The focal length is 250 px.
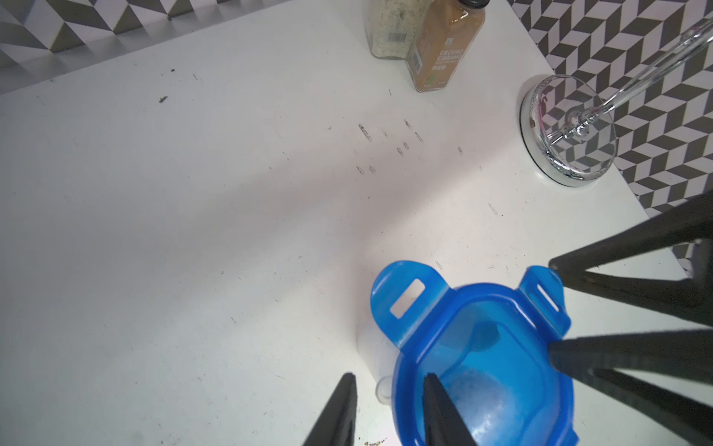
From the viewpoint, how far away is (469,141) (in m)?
0.311

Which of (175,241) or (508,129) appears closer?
(175,241)

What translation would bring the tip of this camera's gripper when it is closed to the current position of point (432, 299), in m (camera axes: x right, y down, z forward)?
(0.023, -0.026, 0.013)

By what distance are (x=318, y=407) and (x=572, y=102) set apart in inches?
18.20

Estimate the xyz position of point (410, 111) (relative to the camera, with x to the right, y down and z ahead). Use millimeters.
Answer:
(39, -142, 296)

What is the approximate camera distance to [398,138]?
0.285m

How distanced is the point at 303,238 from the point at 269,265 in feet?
0.124

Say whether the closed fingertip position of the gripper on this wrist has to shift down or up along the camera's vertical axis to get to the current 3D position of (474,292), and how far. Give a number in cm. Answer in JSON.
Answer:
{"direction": "up", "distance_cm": 2.8}

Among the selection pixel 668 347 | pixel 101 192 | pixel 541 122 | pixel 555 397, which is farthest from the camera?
pixel 541 122

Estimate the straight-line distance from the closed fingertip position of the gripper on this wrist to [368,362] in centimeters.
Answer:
14.9

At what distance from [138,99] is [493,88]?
39.4 centimetres

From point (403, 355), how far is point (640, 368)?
0.087 metres

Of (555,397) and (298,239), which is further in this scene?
(298,239)

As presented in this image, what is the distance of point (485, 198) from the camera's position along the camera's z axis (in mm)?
302

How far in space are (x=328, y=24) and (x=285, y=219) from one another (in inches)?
8.83

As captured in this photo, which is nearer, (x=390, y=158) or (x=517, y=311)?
(x=517, y=311)

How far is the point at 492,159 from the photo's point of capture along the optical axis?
1.037 ft

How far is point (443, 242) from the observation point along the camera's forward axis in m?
0.277

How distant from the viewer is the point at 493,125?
1.070ft

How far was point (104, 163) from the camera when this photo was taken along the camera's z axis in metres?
0.208

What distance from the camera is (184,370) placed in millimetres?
196

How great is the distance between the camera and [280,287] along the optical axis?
0.225 meters

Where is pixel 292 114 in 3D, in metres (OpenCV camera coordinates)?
(-0.089, -0.121, 0.258)

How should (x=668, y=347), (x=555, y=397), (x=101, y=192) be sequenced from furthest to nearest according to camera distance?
1. (x=101, y=192)
2. (x=555, y=397)
3. (x=668, y=347)

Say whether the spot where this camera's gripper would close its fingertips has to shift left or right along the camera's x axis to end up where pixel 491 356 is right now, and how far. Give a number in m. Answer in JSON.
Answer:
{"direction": "right", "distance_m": 0.053}

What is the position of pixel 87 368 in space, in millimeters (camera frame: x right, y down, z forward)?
(-213, 88, 182)

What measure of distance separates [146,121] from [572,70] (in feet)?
1.972
